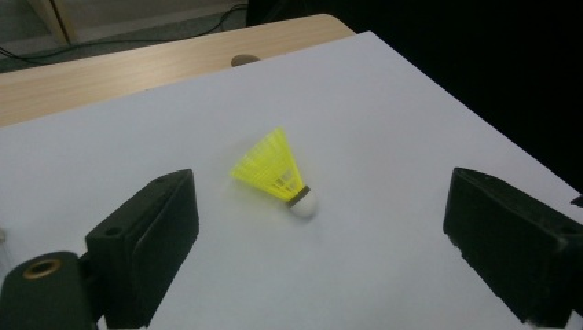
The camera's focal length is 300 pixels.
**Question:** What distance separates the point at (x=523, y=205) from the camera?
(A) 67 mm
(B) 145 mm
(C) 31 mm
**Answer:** A

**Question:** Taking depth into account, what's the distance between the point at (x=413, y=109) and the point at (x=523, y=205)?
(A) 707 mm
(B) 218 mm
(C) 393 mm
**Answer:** C

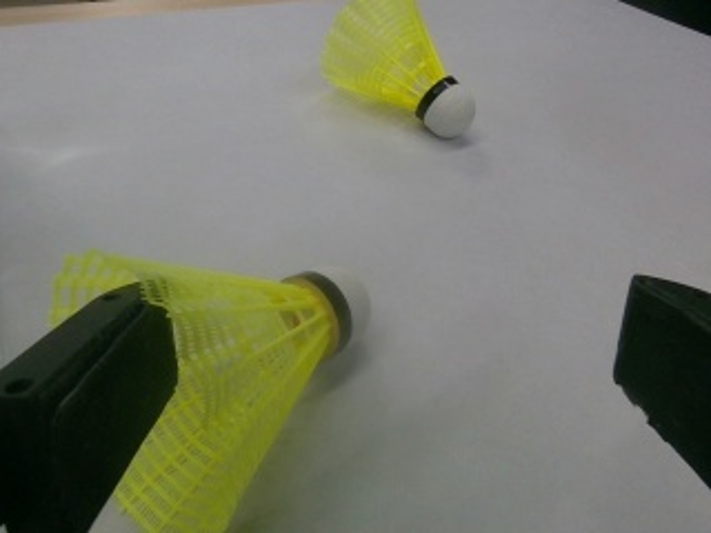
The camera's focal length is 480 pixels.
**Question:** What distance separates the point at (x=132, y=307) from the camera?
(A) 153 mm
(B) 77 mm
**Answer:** B

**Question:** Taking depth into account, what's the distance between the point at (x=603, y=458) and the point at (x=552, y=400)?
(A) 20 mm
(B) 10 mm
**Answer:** A

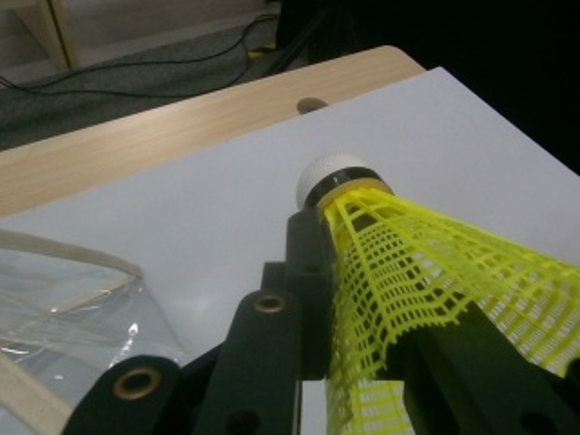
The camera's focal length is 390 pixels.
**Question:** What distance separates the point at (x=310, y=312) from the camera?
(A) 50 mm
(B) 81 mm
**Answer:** B

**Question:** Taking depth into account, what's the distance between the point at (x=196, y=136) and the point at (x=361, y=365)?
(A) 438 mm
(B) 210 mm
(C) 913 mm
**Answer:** A

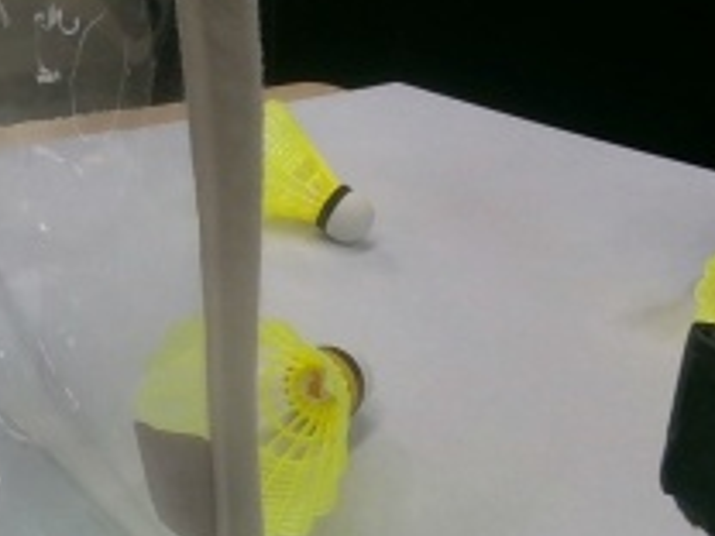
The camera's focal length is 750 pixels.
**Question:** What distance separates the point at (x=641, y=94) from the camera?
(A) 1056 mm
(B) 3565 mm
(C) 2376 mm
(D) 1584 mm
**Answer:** A

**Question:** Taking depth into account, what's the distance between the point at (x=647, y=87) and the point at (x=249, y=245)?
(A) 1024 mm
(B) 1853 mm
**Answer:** A

